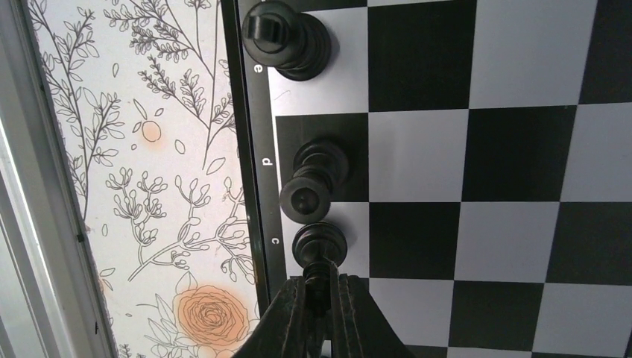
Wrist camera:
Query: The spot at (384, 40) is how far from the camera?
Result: 9.9 centimetres.
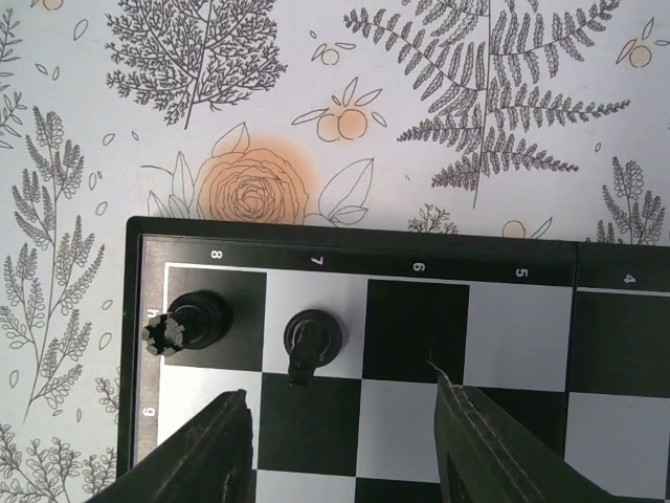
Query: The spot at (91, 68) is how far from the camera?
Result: 16.0 centimetres.
